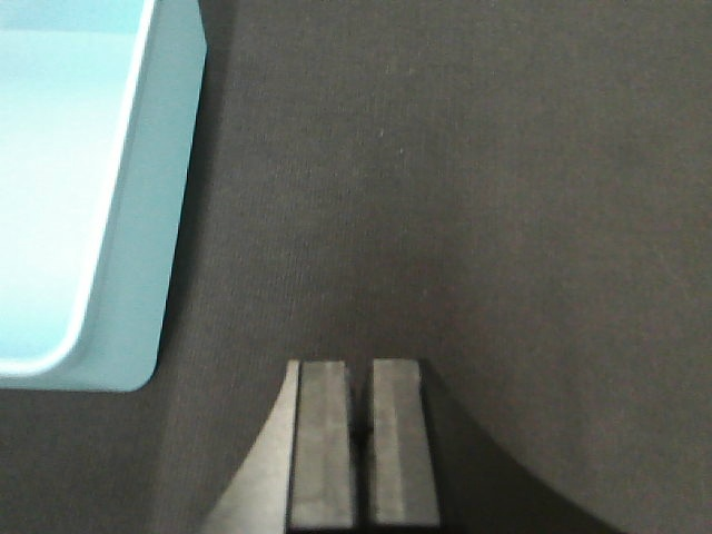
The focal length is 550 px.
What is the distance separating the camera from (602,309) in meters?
0.286

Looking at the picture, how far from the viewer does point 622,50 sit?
35.3cm

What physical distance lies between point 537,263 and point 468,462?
9.20 inches

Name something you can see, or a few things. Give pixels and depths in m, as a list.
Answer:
- bin [78,189]: 0.315 m

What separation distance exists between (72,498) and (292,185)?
0.189 m

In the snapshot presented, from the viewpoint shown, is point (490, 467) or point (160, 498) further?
point (160, 498)

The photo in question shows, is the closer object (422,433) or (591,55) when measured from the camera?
(422,433)

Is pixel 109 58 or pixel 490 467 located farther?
pixel 109 58

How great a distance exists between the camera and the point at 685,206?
30.9 centimetres

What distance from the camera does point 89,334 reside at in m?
0.197

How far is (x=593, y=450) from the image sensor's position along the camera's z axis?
261 mm

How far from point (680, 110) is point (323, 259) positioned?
0.773 ft

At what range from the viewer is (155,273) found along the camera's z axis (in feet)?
0.883

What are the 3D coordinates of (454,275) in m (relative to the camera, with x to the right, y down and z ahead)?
(0.055, 0.014, 0.294)

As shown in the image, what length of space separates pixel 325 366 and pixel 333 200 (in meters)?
0.211

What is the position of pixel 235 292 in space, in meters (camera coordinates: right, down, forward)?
(-0.062, 0.023, 0.293)

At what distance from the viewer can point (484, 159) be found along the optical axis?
32.0 centimetres

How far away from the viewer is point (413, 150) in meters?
0.323
